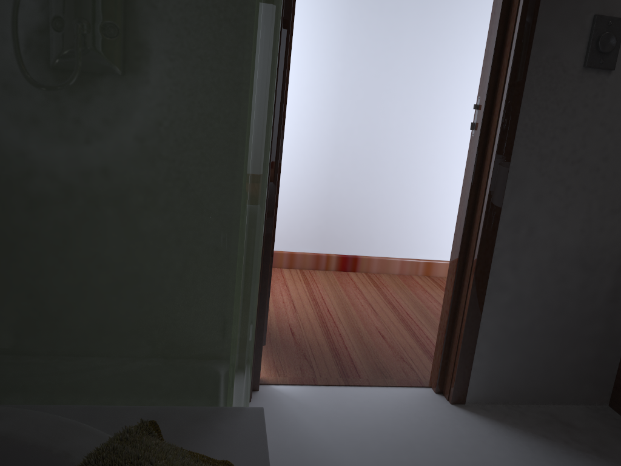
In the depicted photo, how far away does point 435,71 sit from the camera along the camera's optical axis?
3296 mm

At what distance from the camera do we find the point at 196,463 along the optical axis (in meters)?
0.84

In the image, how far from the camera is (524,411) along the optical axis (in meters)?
2.03

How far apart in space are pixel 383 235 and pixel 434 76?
1.04 meters

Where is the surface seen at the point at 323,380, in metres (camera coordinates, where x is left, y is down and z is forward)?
(-0.05, 0.57, 2.09)

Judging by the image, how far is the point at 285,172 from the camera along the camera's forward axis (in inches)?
131

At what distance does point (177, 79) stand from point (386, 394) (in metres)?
1.52

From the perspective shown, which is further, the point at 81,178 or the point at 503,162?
the point at 503,162

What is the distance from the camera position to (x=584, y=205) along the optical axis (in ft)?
6.24

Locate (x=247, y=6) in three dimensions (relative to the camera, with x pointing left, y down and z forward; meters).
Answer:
(0.11, -0.38, 0.89)

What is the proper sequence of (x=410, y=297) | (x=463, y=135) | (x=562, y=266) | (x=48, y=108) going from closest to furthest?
(x=48, y=108) → (x=562, y=266) → (x=410, y=297) → (x=463, y=135)

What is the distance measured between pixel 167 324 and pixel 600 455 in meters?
1.58

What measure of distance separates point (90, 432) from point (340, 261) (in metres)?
2.67

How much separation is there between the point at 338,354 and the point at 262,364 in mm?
347

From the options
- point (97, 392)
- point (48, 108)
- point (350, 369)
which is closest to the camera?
point (48, 108)

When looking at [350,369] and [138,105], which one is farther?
[350,369]

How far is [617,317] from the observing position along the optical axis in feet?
6.68

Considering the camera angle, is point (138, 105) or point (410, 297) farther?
point (410, 297)

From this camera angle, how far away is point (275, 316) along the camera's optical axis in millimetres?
2665

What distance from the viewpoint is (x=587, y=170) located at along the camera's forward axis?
1.87 metres

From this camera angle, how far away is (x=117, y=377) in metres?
1.02

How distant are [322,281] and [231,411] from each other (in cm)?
225

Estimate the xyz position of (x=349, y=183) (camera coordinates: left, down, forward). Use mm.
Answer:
(-247, -312, 3391)
